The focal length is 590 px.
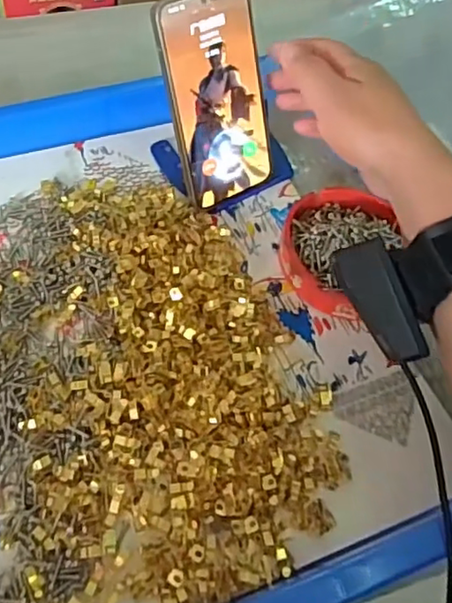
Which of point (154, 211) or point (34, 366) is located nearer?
point (34, 366)

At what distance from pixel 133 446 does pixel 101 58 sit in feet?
1.395

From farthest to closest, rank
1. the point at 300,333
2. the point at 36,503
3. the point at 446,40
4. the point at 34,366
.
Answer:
1. the point at 446,40
2. the point at 300,333
3. the point at 34,366
4. the point at 36,503

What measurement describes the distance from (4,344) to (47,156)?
0.558ft

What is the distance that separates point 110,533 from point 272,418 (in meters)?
0.113

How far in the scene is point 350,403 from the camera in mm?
402

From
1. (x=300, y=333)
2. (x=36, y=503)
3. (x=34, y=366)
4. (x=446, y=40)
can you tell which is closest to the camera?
(x=36, y=503)

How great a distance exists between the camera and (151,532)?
336 mm

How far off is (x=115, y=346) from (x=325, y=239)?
6.42 inches

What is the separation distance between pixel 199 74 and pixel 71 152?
13.6 centimetres

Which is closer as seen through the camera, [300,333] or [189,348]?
[189,348]

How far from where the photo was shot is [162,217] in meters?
0.437

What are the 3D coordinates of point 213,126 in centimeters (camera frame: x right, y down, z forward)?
(-0.9, -12.8, 41.6)

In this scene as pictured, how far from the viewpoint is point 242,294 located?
418 millimetres

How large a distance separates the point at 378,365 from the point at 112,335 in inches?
6.92

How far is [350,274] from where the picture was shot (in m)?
0.353

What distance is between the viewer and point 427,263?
345mm

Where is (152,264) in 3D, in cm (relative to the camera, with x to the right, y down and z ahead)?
(-5.2, -2.7, 40.4)

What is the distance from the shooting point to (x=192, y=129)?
40.6 centimetres

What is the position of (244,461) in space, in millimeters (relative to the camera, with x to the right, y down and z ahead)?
(8, 88, 360)

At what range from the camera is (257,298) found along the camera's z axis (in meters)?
0.421

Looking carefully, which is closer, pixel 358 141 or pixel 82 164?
pixel 358 141

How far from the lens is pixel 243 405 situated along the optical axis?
1.229 ft
